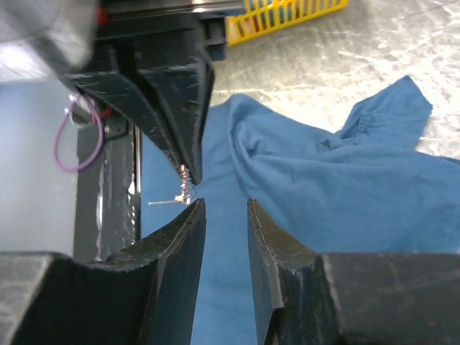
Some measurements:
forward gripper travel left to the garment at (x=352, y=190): 9.6 centimeters
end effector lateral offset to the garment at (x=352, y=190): right 12.9 centimeters
